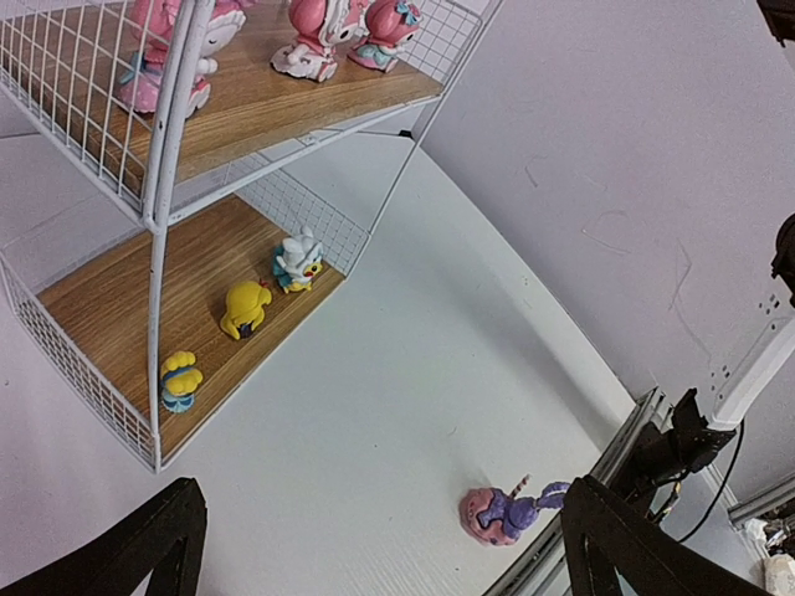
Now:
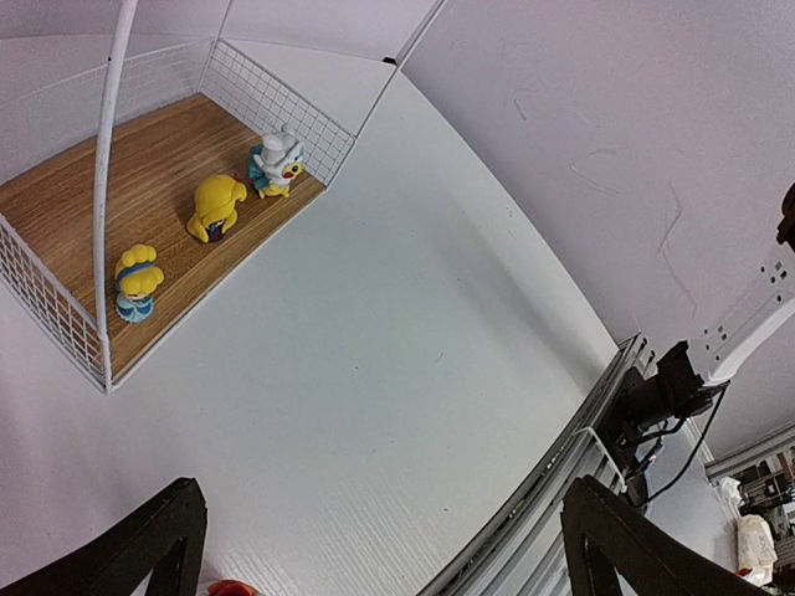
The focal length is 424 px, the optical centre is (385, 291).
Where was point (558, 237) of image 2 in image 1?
[574, 299]
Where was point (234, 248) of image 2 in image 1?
[263, 342]
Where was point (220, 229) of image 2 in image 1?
[250, 327]
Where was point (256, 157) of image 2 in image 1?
[279, 258]
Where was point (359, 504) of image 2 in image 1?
[377, 565]
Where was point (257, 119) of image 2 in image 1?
[279, 215]
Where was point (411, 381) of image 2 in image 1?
[426, 455]
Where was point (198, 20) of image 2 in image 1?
hidden
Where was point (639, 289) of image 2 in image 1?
[654, 345]
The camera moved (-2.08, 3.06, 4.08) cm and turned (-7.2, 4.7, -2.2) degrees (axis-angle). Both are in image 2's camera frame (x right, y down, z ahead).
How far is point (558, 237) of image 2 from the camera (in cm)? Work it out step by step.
In image 1: (574, 299)
Lens distortion: too large to triangulate
Depth by eye ≈ 71.3 cm
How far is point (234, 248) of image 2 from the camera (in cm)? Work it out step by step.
In image 1: (263, 342)
Lens distortion: too large to triangulate
Depth by eye ≈ 32.9 cm
